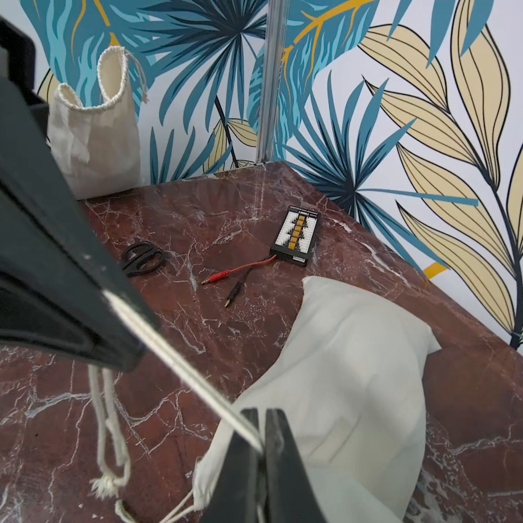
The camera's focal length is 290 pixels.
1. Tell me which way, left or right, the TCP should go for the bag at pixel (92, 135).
left
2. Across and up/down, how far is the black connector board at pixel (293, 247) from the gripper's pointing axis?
right by 2.0 inches, then down by 5.0 inches
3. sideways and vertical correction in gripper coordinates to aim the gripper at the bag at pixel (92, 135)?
left by 9.2 inches, then up by 1.9 inches
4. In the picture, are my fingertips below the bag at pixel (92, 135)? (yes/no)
yes
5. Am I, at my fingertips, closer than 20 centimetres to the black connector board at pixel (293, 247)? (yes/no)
no
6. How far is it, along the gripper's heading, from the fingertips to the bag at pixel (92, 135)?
14.2 inches
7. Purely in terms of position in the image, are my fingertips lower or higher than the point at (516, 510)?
higher
